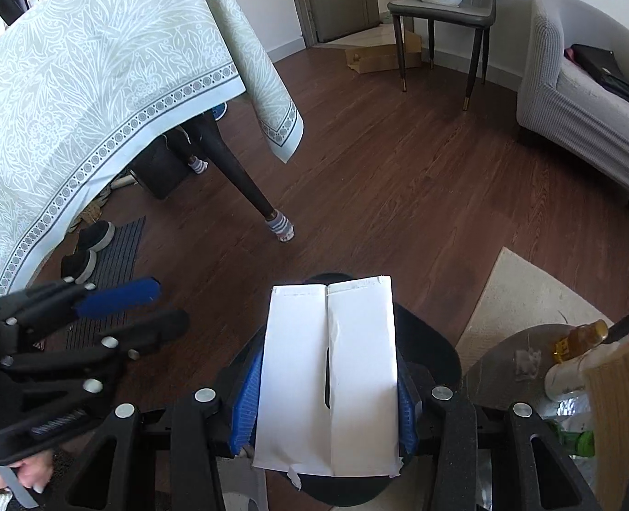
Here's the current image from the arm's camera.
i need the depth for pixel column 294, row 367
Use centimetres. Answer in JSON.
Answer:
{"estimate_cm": 9.9}
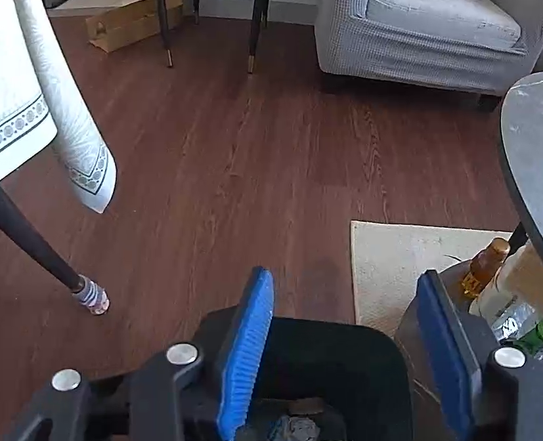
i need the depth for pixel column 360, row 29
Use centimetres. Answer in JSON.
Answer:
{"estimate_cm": 98.1}
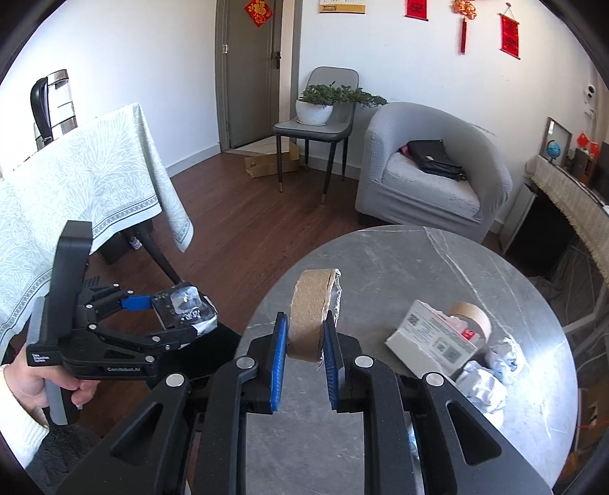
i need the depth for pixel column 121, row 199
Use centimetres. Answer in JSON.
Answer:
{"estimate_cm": 40.9}
